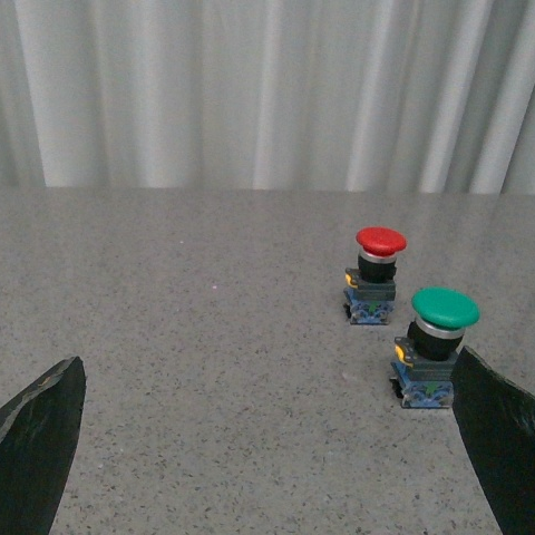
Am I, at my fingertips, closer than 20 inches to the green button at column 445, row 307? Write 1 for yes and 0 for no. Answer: 1
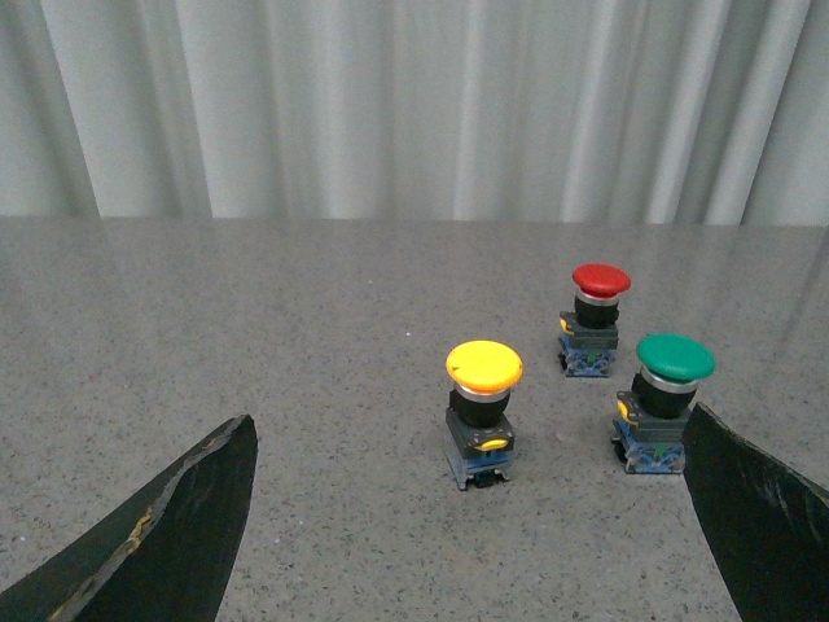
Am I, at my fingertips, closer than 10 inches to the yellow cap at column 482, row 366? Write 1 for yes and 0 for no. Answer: 1
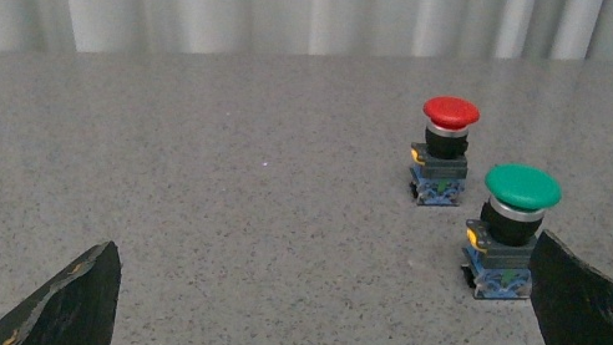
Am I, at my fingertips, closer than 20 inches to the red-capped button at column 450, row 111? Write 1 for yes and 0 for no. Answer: 1
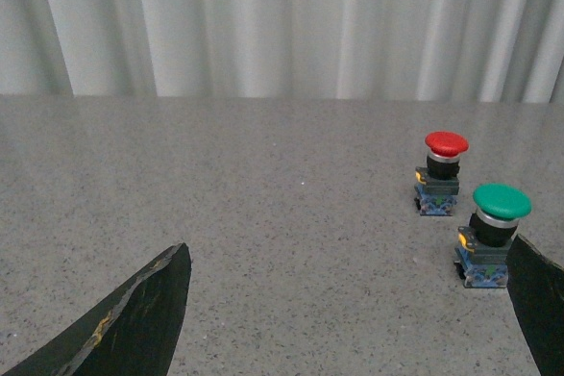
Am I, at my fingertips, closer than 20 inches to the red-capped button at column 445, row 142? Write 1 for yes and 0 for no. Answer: 1
